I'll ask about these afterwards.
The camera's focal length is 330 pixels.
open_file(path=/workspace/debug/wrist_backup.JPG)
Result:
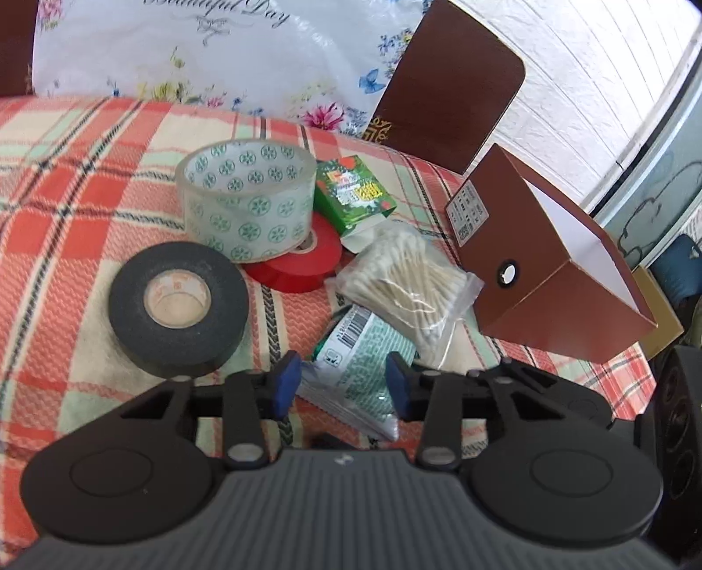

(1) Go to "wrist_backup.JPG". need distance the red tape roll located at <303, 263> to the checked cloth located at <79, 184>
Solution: 17.6 cm.
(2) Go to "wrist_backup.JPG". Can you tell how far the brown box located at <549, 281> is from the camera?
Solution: 20.3 cm.
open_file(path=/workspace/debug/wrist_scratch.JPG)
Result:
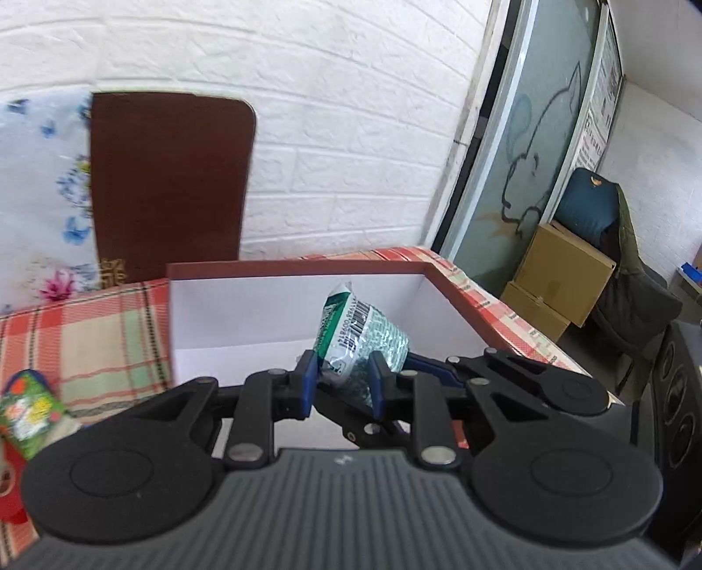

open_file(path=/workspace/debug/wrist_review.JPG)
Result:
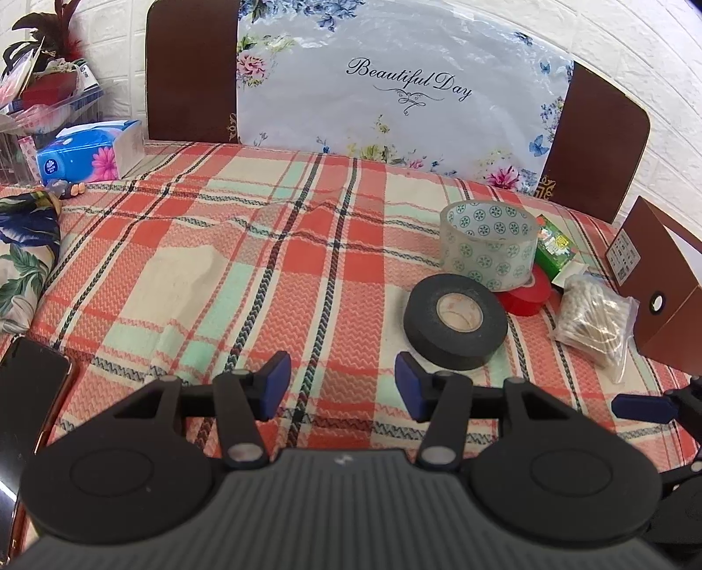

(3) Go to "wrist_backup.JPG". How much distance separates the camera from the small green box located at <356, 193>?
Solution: 24.0 cm.
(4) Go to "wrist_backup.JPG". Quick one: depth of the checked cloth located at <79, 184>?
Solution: 17.0 cm.
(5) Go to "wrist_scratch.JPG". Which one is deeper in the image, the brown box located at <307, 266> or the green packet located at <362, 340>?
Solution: The brown box.
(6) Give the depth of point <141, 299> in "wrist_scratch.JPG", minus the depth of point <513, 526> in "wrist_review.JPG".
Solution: 29.0 cm.
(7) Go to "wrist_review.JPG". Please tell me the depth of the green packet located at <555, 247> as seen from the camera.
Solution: 26.7 cm.
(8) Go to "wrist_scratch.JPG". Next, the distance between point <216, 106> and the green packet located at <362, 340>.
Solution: 32.5 cm.
